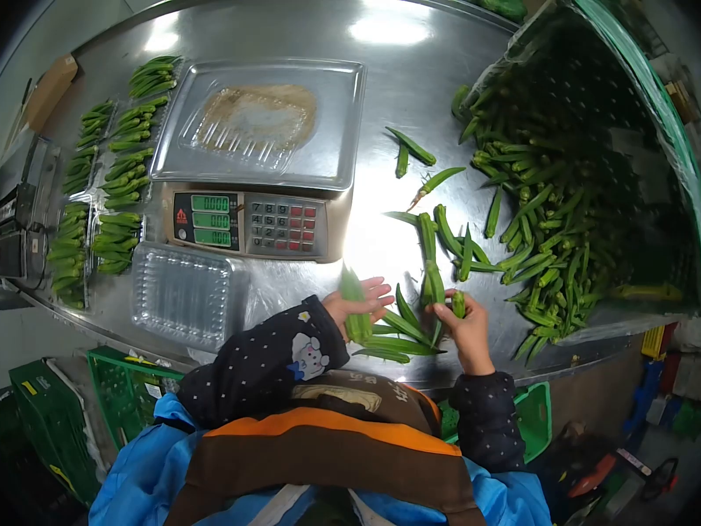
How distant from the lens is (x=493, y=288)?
1.634ft

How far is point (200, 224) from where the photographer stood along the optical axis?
0.408 m

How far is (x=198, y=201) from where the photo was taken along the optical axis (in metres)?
0.388

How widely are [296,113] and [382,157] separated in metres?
0.190

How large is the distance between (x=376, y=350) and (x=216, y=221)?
355 millimetres

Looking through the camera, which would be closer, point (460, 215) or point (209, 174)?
point (209, 174)

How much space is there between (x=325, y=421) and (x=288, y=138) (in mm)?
364

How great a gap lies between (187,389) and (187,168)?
319 mm

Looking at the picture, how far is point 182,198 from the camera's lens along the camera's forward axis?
38.3 centimetres

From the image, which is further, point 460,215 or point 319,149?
point 460,215

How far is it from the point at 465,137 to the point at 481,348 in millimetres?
414

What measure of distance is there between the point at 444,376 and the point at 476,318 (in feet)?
0.582

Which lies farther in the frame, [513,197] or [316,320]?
[513,197]

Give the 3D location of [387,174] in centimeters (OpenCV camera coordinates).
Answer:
(6.9, -16.7, 48.7)

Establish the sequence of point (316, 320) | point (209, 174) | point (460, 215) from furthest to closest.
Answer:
point (460, 215) > point (209, 174) > point (316, 320)

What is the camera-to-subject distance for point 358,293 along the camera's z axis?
0.387 meters

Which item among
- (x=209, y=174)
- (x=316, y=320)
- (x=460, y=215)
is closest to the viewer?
(x=316, y=320)

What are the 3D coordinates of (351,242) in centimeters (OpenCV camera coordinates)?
(0.2, -3.8, 49.8)

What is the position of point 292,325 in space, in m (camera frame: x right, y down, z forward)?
(-0.068, 0.074, 0.308)

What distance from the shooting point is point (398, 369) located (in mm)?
468

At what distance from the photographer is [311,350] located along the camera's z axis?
30.6cm

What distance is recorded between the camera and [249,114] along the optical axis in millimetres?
357

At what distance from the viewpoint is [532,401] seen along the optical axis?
737 millimetres
